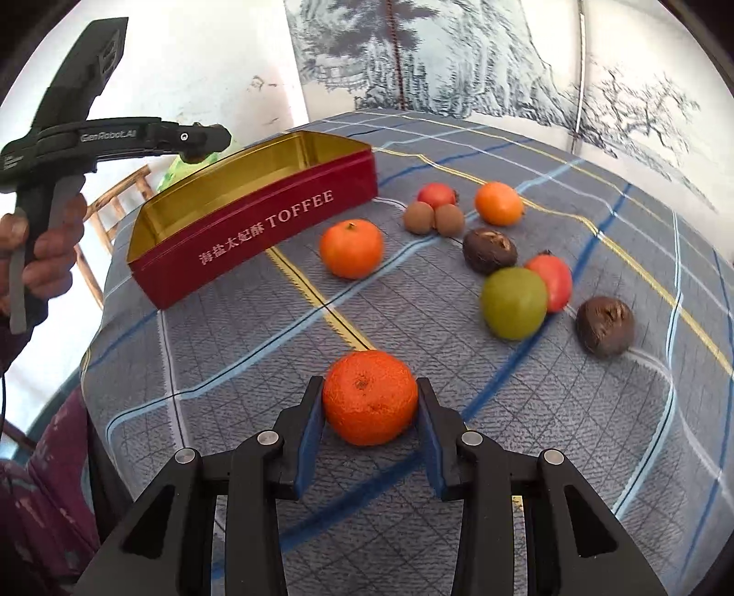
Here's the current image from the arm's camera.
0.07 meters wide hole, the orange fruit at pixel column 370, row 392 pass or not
Yep
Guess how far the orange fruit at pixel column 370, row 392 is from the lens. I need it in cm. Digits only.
10
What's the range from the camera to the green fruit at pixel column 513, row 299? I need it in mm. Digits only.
124
